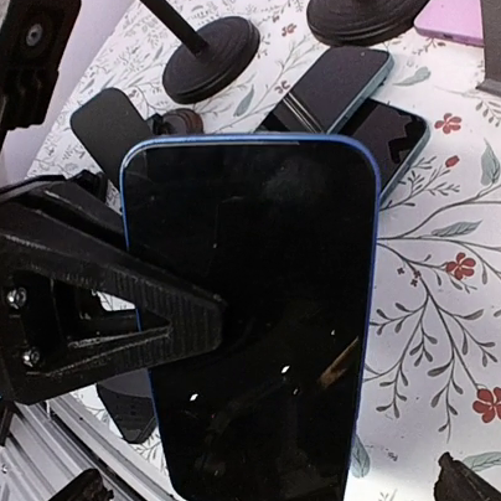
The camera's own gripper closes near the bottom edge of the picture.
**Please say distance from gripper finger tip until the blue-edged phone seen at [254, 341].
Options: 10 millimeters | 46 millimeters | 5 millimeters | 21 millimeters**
46 millimeters

